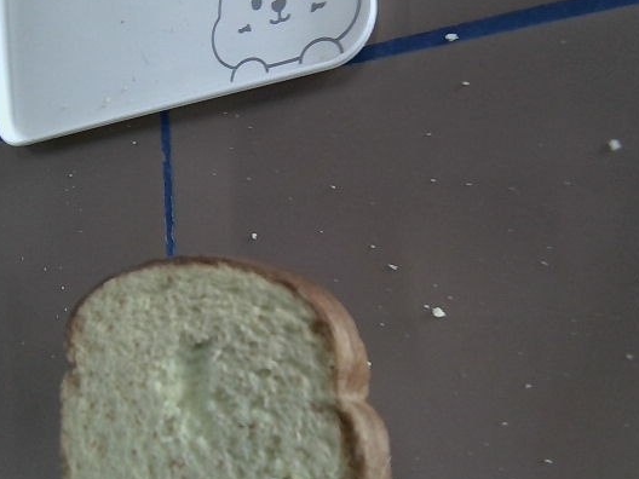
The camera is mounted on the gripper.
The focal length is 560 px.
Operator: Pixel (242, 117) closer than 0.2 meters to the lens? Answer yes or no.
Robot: no
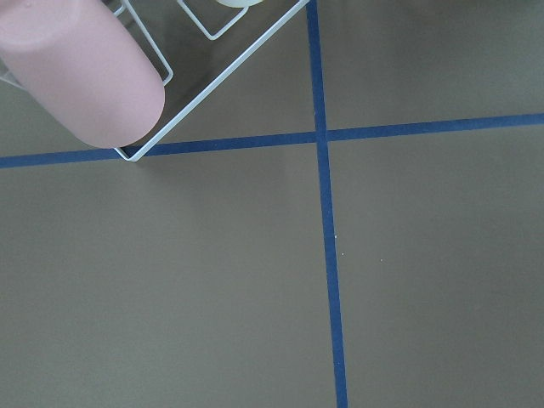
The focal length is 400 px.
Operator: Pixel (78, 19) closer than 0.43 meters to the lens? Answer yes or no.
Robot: yes
